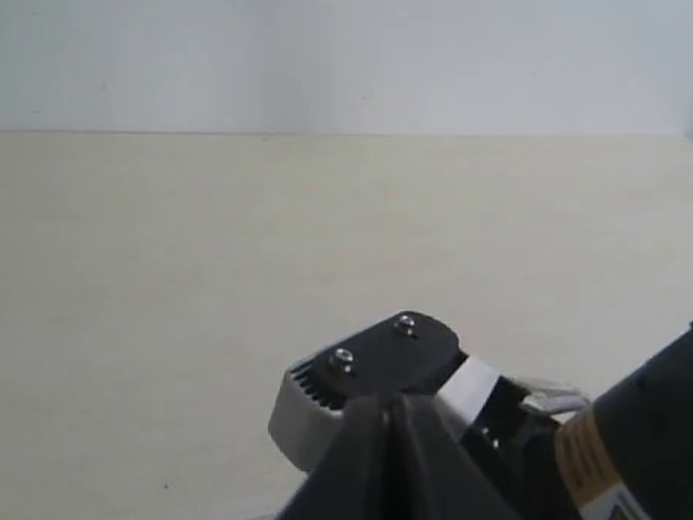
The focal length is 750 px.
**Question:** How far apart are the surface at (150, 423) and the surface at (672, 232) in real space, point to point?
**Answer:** 59.3 cm

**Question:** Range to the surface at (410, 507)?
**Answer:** 8.6 cm

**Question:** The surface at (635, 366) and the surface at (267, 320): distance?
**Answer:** 29.6 cm

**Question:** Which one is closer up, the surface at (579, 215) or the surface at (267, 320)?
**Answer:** the surface at (267, 320)

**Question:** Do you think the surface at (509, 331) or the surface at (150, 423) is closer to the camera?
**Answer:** the surface at (150, 423)

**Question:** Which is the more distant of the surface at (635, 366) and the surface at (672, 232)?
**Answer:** the surface at (672, 232)

